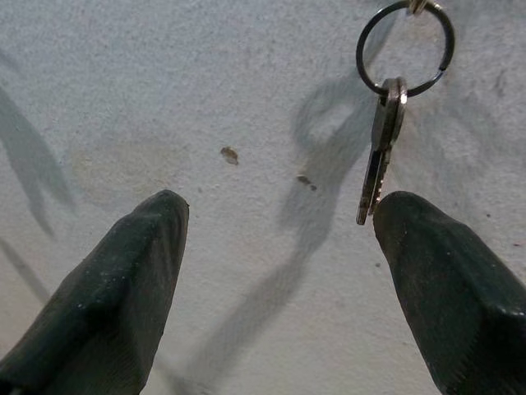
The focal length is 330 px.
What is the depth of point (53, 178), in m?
0.18
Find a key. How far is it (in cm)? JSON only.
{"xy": [389, 109], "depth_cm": 9.7}
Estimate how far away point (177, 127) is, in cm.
13.9
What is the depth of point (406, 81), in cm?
9.7
